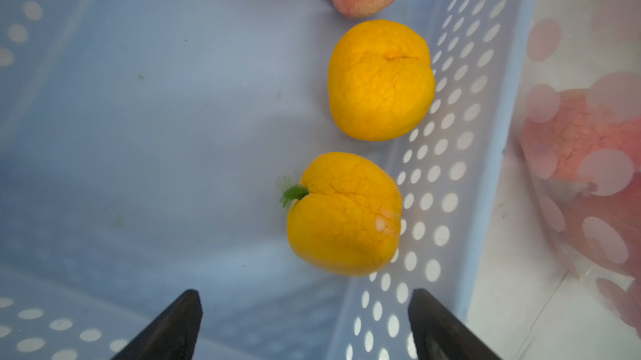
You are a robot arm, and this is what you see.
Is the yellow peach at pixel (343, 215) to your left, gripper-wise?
No
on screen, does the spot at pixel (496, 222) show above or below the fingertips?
Above
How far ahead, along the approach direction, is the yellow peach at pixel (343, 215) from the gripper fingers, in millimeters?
26 millimeters
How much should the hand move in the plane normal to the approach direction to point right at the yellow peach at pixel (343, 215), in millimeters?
Right by 17 millimeters and up by 20 millimeters
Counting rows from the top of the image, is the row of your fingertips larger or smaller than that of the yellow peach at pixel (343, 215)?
Larger
